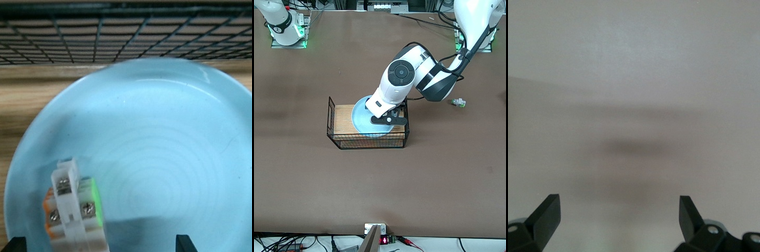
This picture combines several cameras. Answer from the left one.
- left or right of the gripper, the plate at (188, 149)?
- Right.
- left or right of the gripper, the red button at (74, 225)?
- Left.
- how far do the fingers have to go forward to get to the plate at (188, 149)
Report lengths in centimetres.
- 1.3 cm.
